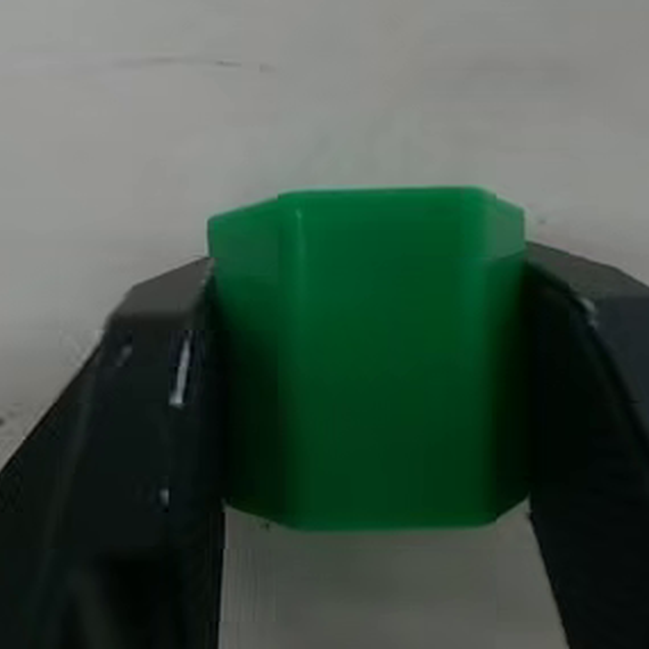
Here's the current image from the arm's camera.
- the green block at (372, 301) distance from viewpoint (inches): 3.1
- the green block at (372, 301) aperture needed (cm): 2.6
